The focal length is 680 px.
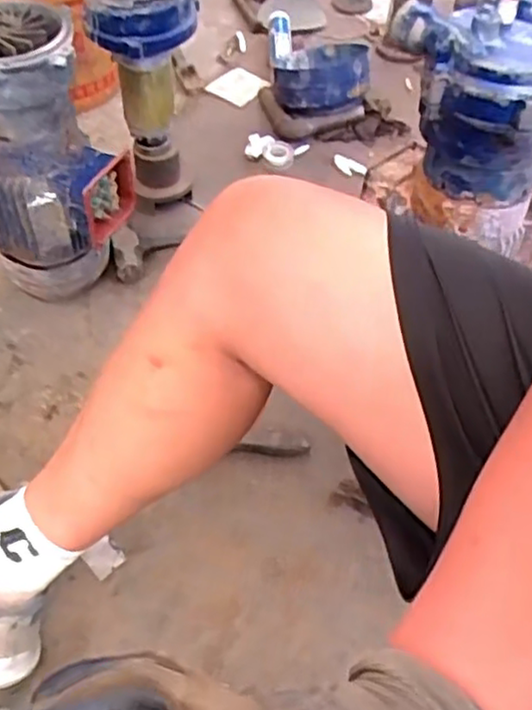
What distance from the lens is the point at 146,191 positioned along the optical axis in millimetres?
1247

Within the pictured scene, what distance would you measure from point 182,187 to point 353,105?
1.429 ft

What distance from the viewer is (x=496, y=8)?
2.405ft

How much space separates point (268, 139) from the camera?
1.382 meters

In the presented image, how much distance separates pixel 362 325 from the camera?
472 mm

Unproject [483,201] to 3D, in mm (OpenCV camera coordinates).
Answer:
(258, -183, 819)

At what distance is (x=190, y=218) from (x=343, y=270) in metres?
0.836

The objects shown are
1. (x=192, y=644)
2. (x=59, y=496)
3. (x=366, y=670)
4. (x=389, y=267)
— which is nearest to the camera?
(x=366, y=670)

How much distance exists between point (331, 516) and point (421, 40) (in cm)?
56.8

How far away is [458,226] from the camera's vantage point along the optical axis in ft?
2.802

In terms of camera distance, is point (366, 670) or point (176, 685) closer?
point (176, 685)

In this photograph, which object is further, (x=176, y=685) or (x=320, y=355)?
(x=320, y=355)

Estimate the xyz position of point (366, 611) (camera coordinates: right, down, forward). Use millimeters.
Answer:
(118, 300, 813)

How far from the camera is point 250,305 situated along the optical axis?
50.7 cm

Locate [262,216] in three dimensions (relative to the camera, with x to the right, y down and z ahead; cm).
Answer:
(-0.3, -10.1, 49.5)

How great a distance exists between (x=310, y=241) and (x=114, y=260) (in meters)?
0.709

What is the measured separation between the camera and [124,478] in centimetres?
60.3

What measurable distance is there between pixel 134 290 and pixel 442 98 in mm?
579

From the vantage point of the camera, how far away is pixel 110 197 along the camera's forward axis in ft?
3.169

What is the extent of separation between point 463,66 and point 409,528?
1.579 feet

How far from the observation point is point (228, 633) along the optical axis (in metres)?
0.784

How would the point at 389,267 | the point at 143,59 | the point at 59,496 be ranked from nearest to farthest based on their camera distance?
the point at 389,267 < the point at 59,496 < the point at 143,59

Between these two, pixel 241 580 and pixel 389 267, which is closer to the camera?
pixel 389 267
